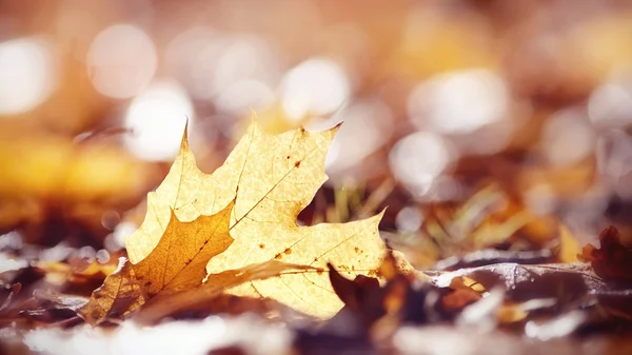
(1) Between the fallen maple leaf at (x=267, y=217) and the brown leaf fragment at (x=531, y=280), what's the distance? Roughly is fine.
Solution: 11 centimeters
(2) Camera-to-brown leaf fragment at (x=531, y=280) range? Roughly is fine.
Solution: 41 centimeters
